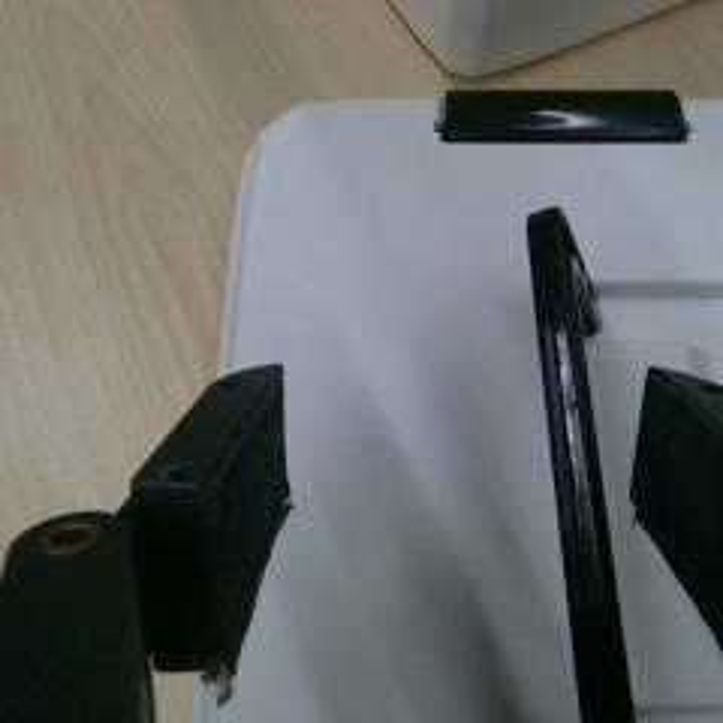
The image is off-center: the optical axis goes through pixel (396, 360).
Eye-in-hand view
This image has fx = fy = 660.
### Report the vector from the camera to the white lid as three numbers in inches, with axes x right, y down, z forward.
-0.3, -0.9, 6.6

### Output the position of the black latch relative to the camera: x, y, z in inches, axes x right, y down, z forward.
1.8, -2.7, 7.2

